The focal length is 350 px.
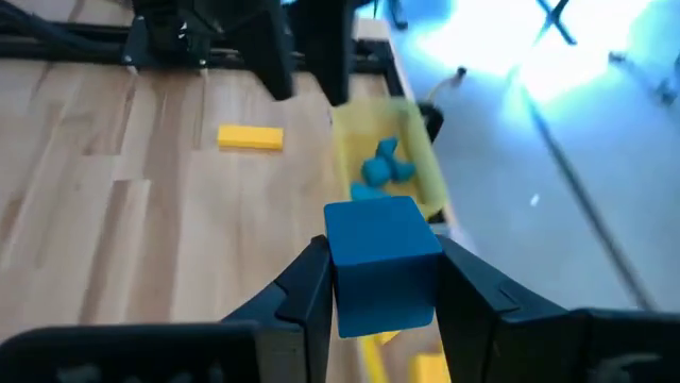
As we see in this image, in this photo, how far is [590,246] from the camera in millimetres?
1617

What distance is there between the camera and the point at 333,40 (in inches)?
7.04

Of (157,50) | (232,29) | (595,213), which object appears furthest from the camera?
(595,213)

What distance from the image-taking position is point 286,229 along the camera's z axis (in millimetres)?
446

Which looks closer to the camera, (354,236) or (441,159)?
(354,236)

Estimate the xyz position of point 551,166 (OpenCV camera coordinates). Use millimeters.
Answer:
(1122, -141, 1876)

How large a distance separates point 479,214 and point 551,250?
0.360 metres

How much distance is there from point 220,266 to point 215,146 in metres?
0.184

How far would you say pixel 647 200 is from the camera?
6.093 ft

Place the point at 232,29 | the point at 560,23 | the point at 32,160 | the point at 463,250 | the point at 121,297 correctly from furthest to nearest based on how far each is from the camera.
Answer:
the point at 560,23, the point at 32,160, the point at 121,297, the point at 232,29, the point at 463,250

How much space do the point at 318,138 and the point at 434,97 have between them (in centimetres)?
164.9

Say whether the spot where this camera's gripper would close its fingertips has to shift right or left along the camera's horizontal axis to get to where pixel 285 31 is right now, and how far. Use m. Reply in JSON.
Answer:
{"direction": "left", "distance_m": 0.041}

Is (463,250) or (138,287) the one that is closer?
(463,250)

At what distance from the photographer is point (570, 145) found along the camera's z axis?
200.0cm

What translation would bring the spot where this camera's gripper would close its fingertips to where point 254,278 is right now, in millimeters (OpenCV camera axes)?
(-119, 82, 295)

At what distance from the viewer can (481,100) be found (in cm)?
209.3

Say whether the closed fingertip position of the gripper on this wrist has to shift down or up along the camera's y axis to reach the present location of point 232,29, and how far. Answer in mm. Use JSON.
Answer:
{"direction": "up", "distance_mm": 98}

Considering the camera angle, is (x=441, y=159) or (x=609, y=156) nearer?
(x=441, y=159)

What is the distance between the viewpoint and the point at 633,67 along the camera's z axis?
8.647 feet

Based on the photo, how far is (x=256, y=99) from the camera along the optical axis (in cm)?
56.3

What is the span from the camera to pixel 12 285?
35.5 cm

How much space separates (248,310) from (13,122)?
1.951 ft

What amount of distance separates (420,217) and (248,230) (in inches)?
14.41

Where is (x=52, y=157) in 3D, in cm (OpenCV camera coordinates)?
(-38.2, -4.4, 44.1)

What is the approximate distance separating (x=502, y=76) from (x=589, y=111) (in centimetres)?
60.0

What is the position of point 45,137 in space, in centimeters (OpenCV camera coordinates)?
(-40.3, -7.3, 45.4)

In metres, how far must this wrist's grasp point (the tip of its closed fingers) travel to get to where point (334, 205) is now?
0.020
